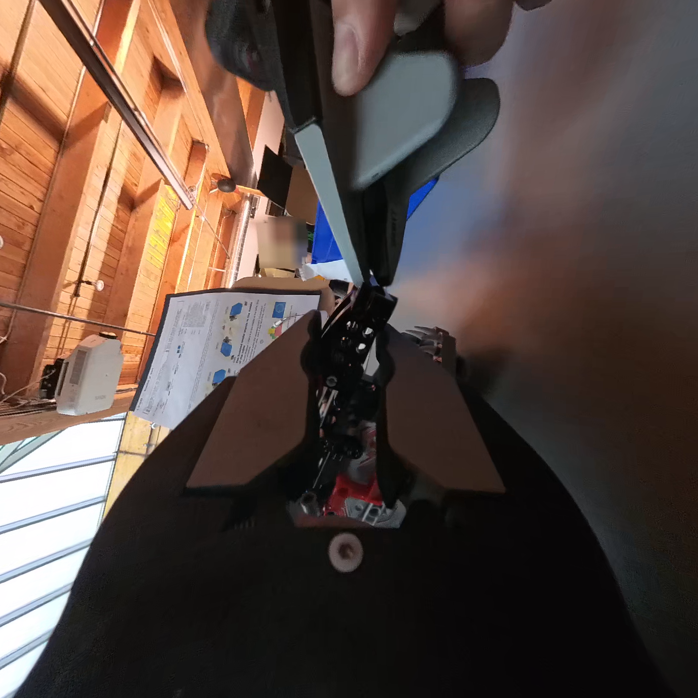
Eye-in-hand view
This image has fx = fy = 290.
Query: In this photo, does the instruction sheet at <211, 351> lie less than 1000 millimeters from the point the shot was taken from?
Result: Yep
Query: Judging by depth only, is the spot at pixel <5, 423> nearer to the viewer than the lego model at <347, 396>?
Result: Nope
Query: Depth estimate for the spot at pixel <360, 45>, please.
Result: 91 millimeters
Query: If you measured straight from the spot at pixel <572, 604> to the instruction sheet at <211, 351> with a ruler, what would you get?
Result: 608 millimeters
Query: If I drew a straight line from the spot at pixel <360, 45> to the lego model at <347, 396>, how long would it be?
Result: 123 millimeters
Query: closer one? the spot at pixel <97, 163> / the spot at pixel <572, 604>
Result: The spot at pixel <572, 604>
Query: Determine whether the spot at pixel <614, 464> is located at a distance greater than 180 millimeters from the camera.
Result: Nope
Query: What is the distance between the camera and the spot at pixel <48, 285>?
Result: 2842 millimeters
